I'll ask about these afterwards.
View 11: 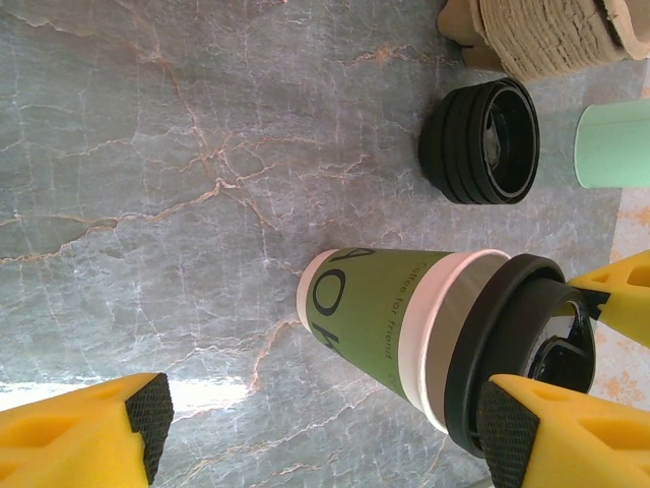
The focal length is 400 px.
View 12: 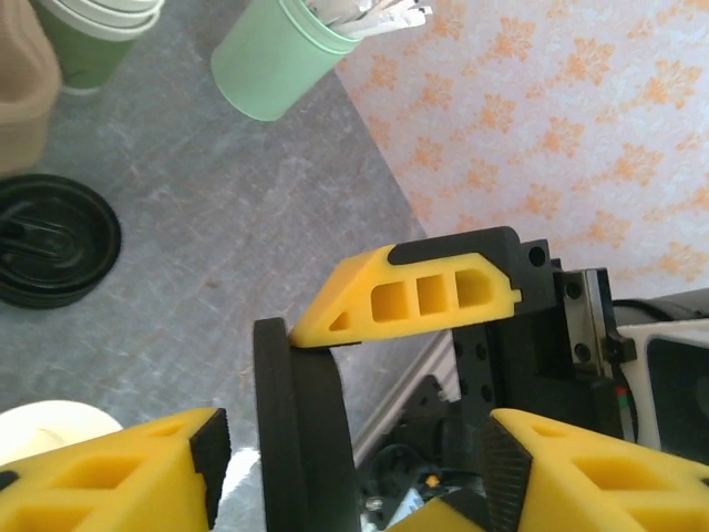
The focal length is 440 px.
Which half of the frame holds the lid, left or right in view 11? right
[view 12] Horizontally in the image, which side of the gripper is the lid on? left
